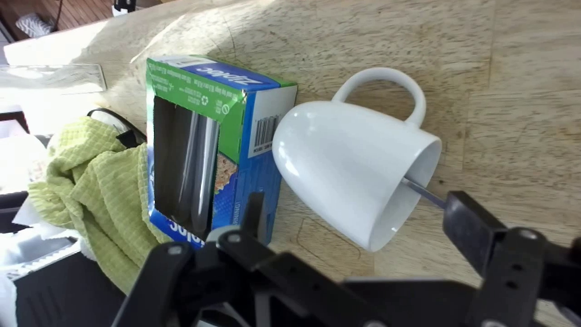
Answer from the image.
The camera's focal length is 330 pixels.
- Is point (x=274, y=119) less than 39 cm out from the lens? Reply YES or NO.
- YES.
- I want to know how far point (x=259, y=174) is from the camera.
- Approx. 32.5 cm.
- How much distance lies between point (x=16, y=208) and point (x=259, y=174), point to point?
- Approx. 39.4 cm.
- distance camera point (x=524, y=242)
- Approx. 10.3 cm.
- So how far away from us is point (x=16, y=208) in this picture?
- Approx. 47.4 cm.
